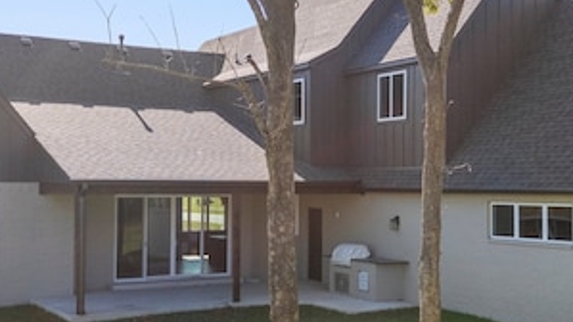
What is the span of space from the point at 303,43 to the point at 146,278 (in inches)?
290

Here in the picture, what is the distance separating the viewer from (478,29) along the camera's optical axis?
16.1m

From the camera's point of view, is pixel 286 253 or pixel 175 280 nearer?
pixel 286 253

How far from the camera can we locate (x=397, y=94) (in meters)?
16.8

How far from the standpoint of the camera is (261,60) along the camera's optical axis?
2157 centimetres

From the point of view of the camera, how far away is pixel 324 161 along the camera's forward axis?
18.2 meters

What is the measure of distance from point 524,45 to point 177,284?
9.72 m

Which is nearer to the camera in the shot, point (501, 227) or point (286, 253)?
point (286, 253)

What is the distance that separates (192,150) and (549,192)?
8332 mm

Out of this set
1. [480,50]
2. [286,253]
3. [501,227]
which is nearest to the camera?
[286,253]

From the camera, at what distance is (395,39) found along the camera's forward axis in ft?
58.8

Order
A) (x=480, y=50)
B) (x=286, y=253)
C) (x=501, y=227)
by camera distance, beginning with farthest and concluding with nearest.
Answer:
1. (x=480, y=50)
2. (x=501, y=227)
3. (x=286, y=253)

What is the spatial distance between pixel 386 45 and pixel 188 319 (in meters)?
8.22

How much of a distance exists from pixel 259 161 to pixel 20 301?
19.3 ft

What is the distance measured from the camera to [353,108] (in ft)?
59.7

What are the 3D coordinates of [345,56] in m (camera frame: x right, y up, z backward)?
(1.48, 2.58, -18.55)

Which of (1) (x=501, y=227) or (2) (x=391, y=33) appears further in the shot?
(2) (x=391, y=33)

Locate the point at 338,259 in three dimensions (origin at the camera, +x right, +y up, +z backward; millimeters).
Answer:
(1186, -2246, -16947)

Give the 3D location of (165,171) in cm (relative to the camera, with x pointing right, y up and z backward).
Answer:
(-244, -22, -1538)

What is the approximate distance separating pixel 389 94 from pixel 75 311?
26.7ft

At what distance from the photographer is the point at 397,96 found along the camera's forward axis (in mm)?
16771

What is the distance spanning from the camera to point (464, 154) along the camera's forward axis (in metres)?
15.1

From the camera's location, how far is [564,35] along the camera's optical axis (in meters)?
16.2
